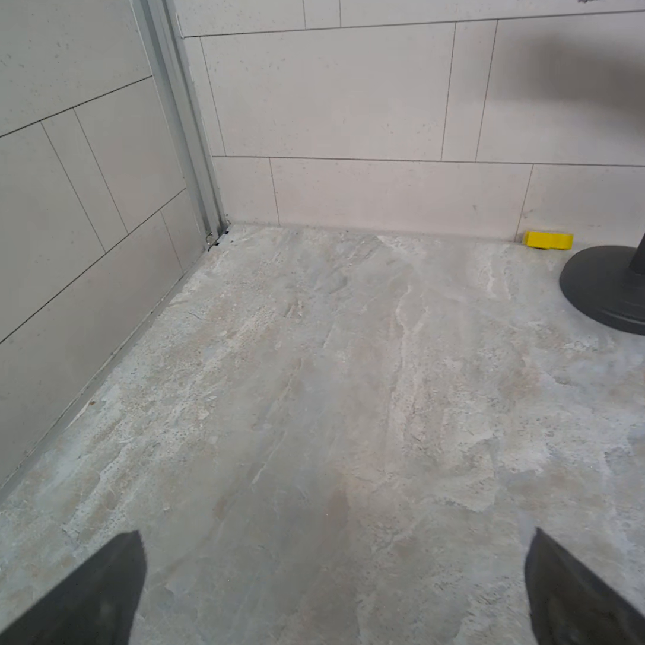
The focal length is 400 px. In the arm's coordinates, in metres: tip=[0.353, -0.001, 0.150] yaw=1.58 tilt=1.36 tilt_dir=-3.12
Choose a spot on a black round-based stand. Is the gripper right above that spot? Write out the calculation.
Black round-based stand: pixel (644, 291)
Going straight down, the gripper lands: below the picture
Error right in the picture ≈ 0.257 m
Error up in the picture ≈ 0.235 m
Picture right, in the arm's axes = (cos(yaw), sin(yaw)) = (cos(1.58), sin(1.58)) = (-0.009, 1.000)
Picture up, in the arm's axes = (-sin(yaw), cos(yaw)) = (-1.000, -0.009)
Move = error right × picture right + error up × picture up = 0.257 × (-0.009, 1.000) + 0.235 × (-1.000, -0.009) = (-0.237, 0.255) m
New position = tip + move = (0.353, -0.001) + (-0.237, 0.255) = (0.116, 0.254) m
Distance to move = √((-0.237)² + 0.255²) = 0.348 m
Lined up (within 0.02 m)? 0.348 ≥ 0.02, so no
